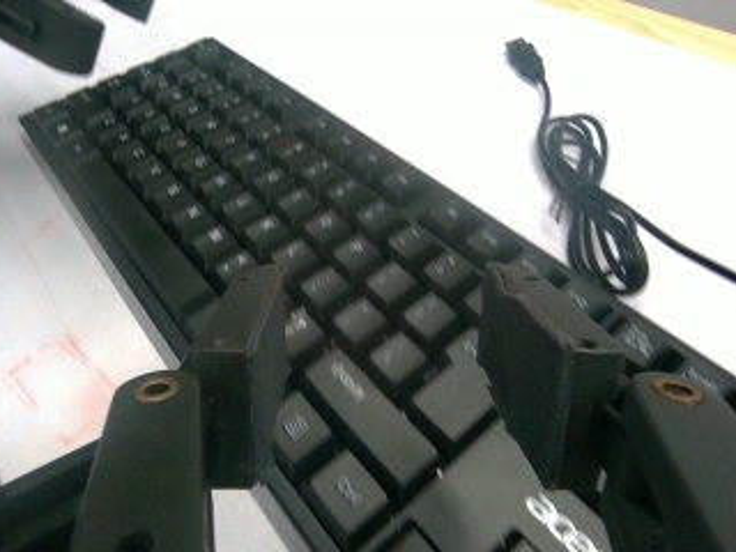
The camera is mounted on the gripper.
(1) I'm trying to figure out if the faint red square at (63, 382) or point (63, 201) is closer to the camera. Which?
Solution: The closer one is the faint red square at (63, 382).
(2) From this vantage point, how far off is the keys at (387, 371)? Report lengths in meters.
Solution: Estimated at 0.156 m.
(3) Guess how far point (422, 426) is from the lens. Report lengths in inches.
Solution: Estimated at 5.8 in.
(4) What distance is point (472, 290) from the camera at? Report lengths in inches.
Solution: Somewhere near 7.0 in.
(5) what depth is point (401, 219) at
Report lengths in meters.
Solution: 0.200 m.
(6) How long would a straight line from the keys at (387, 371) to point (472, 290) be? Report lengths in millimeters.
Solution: Looks like 45 mm.
